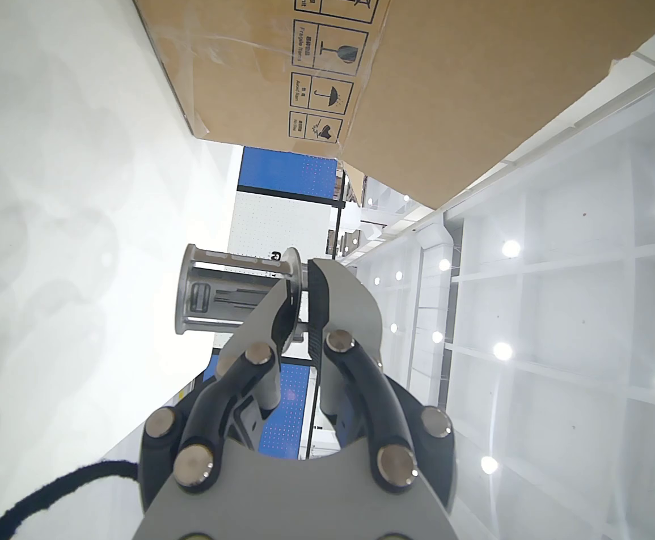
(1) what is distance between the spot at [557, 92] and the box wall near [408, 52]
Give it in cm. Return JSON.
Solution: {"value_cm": 9.0}
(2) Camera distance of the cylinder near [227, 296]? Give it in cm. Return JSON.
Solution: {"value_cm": 12.7}
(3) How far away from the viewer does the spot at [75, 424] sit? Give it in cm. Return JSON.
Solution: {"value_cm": 16.7}
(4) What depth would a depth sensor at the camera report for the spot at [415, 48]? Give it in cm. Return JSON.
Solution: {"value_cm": 16.3}
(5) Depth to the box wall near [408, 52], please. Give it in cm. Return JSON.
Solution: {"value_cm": 16.7}
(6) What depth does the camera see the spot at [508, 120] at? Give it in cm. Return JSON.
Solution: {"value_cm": 18.0}
